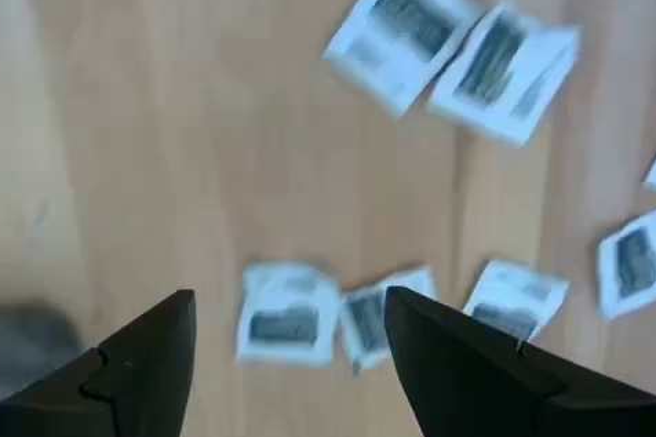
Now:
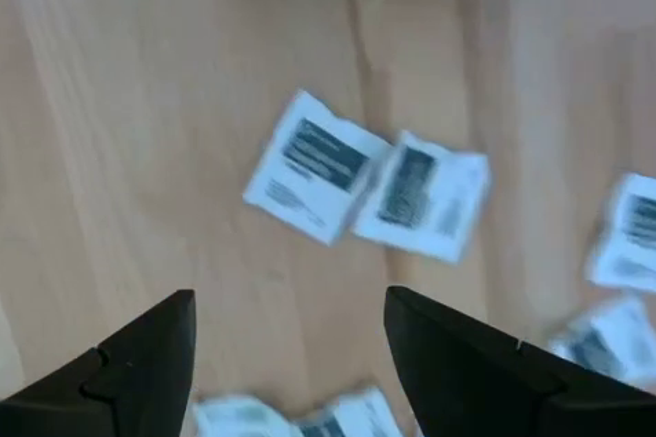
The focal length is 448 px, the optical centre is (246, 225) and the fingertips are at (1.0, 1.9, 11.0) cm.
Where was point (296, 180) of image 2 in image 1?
[383, 38]
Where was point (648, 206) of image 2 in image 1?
out of view
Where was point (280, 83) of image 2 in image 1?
out of view
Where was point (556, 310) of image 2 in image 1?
[611, 214]
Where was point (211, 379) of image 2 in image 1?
[265, 248]
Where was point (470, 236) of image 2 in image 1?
[542, 120]
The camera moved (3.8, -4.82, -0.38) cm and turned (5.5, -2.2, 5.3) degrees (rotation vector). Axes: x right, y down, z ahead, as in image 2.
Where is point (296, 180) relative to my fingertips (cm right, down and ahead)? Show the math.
Match in image 1: (383, 38)
Lens distortion: small
Without the rotation = (383, 38) rotated by (-5.5, 2.2, -5.3) degrees = (381, 73)
Shift in y = 73 - 180 = -107 px
Pixels from centre = 73 - 225 = -152 px
Depth = (focal length * move down - pixels from centre * move ahead) / shift = (448 * (-4.82) - (-152) * (-0.38)) / (-107) = (-2159.36 - 57.76) / (-107) = -2217.12 / (-107) = 20.7 cm
Right of the camera = (x - centre x) * depth / focal length = (296 - 246) * 20.7 / 448 = 2.3 cm
Down from the camera = (y - centre y) * depth / focal length = (180 - 225) * 20.7 / 448 = -2.1 cm
Offset = (right, down, depth) - fingertips = (2.3, -2.1, 20.7) - (1.0, 1.9, 11.0) = (1.3, -4.0, 9.7) cm
Between the fingers? no
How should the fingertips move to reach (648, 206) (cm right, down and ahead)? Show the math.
Match in image 1: out of view, so can't triangulate
Estimated depth ~ 21.1 cm
Right of the camera ~ 19.2 cm
Down from the camera ~ -0.9 cm
Offset = (right, down, depth) - fingertips = (19.2, -0.9, 21.1) - (1.0, 1.9, 11.0) = (18.2, -2.8, 10.1) cm
Between the fingers? no
